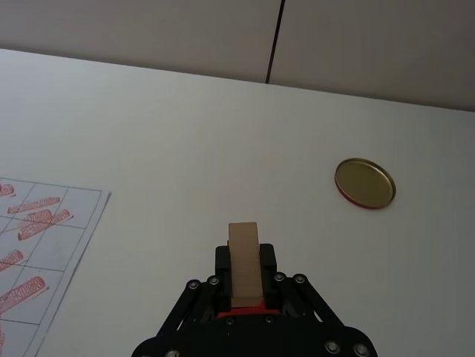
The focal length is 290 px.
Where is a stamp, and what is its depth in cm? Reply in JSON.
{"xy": [244, 263], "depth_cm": 15.8}
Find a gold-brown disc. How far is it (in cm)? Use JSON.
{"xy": [364, 184], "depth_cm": 29.7}
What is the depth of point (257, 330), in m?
0.11
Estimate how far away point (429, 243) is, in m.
0.27
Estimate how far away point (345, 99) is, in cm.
37.2
